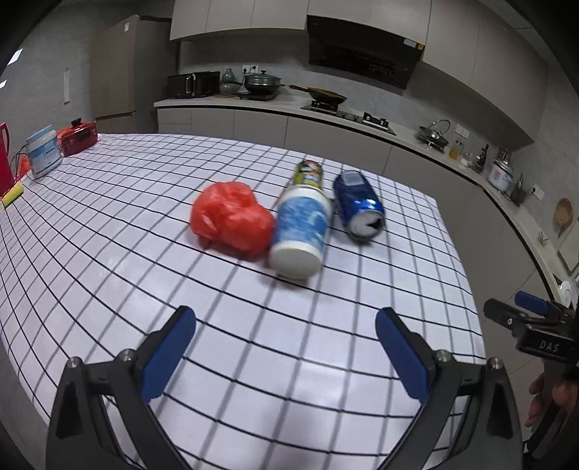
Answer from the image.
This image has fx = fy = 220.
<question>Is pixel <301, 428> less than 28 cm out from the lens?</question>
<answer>Yes</answer>
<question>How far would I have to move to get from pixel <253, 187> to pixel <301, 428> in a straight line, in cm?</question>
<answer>34.3 cm</answer>
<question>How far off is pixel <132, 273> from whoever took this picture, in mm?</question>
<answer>208 mm</answer>
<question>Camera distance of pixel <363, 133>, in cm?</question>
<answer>132.4 cm</answer>
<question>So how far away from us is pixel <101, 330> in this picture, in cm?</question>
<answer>15.2 cm</answer>
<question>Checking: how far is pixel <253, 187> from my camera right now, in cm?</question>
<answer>36.4 cm</answer>
